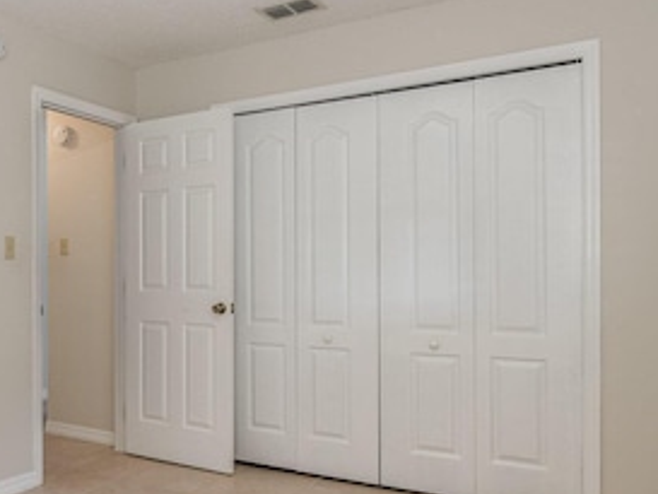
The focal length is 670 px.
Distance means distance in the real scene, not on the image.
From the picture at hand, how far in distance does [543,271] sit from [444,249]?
1.45 ft

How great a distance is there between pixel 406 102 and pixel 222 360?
167 centimetres

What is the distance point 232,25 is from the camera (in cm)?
367

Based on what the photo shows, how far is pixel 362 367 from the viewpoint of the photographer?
373cm

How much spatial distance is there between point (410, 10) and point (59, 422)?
11.1 feet

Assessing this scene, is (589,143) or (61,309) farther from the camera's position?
(61,309)

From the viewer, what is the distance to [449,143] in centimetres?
360

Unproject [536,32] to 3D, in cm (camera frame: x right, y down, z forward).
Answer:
(88, -97, 344)

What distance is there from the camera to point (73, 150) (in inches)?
173

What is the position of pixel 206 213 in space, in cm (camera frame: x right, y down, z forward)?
(-72, -19, 383)

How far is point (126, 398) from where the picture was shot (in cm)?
401

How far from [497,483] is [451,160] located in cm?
157

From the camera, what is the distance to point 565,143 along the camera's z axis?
3421mm

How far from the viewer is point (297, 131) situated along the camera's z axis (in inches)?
153

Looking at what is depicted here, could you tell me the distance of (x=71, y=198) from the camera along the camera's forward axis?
4422mm

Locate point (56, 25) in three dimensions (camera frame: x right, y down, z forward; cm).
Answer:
(-144, -119, 339)

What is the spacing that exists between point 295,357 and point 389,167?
116 centimetres

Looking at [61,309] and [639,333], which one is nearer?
[639,333]

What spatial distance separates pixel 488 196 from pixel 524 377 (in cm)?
87

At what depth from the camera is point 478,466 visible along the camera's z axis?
11.5 feet
